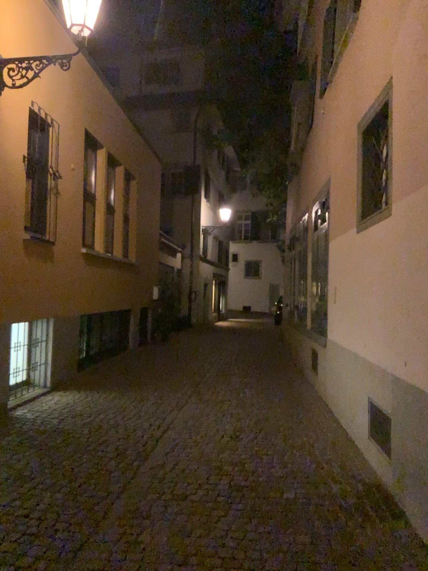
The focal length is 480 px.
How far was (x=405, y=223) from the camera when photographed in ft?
10.9

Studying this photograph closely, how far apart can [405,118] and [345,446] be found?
2.99 metres

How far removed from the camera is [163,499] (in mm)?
3434

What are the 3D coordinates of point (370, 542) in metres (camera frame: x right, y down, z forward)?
(0.94, 1.57, 2.86)

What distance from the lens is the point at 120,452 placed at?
4336 millimetres

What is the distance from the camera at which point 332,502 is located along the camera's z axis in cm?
339

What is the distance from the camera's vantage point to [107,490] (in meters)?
3.56

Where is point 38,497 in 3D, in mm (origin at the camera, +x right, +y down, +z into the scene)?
(-1244, 1548, 3389)

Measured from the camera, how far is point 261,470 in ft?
13.0

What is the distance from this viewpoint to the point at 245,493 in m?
3.55

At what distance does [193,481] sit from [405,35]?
367cm

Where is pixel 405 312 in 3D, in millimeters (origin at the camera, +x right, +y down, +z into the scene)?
(1314, 225, 3256)

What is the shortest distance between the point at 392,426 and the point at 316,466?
2.79ft

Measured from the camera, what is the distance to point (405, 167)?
3.41 meters

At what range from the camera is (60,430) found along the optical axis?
481 centimetres
